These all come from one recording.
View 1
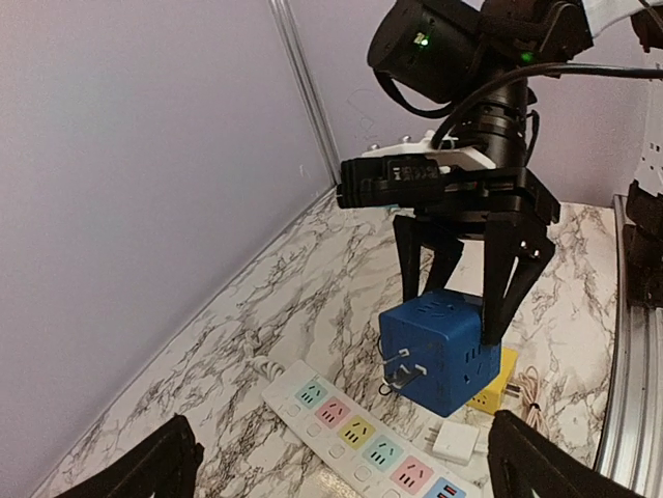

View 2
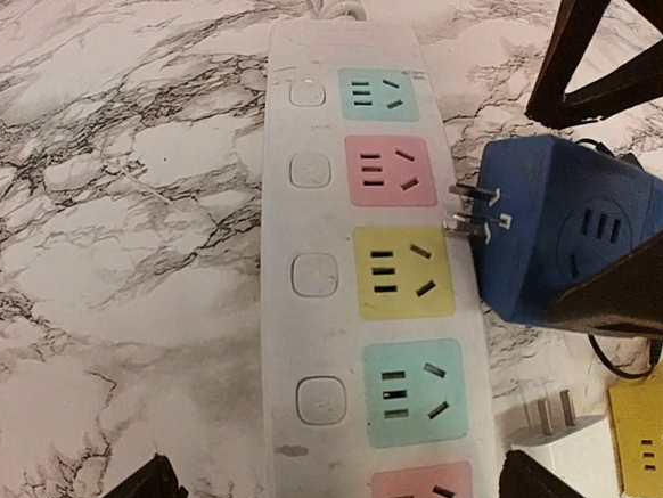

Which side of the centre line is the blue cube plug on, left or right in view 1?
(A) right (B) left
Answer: A
